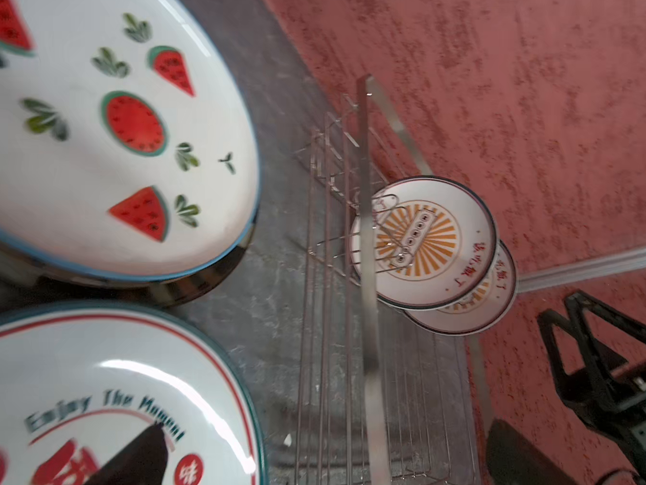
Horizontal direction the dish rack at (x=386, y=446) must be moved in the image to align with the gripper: left.
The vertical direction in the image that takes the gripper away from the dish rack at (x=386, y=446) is up.
